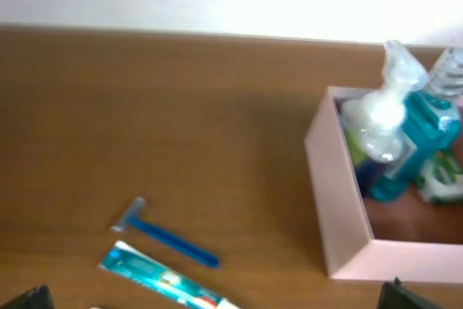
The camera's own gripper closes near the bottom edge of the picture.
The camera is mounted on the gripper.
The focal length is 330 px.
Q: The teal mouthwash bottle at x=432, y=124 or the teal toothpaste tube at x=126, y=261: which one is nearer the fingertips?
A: the teal toothpaste tube
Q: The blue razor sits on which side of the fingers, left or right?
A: left
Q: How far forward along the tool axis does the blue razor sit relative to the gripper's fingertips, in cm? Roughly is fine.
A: approx. 21 cm
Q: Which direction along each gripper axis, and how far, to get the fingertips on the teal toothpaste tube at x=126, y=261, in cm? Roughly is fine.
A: 9 cm left / 14 cm down / 19 cm forward
